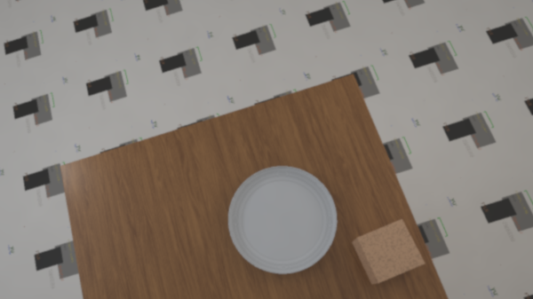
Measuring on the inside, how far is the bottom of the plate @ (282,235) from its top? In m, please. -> 0.02
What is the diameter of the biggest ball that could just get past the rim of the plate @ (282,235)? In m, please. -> 0.27
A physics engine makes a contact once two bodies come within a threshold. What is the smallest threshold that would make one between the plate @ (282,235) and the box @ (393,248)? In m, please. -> 0.05
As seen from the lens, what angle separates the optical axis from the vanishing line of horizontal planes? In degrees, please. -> 71
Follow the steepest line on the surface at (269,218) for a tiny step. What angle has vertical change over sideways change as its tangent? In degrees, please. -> 0
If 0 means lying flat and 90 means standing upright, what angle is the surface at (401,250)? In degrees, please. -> 0
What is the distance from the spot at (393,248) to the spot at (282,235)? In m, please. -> 0.27
